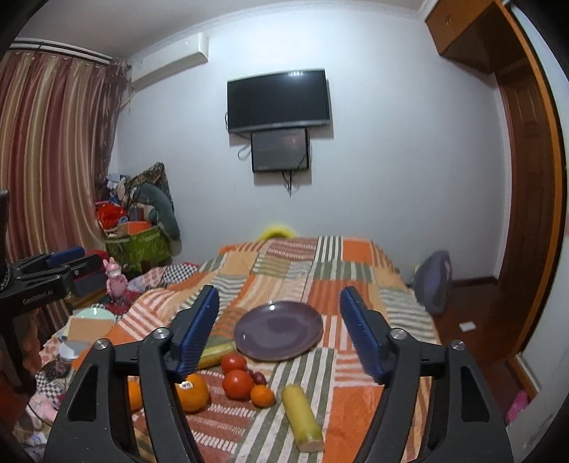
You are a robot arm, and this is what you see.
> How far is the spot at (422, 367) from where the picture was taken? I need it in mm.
61
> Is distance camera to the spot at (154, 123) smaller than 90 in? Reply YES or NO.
YES
